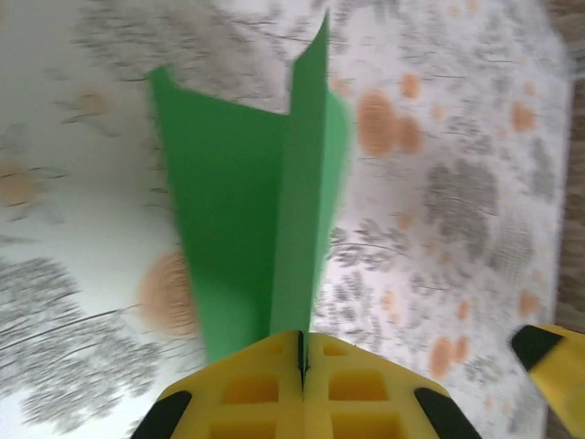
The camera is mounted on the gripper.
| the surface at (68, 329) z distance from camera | 137 mm |
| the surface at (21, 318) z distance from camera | 127 mm |
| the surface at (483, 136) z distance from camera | 371 mm |
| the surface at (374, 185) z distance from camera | 255 mm |
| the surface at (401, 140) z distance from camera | 275 mm |
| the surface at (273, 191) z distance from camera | 190 mm |
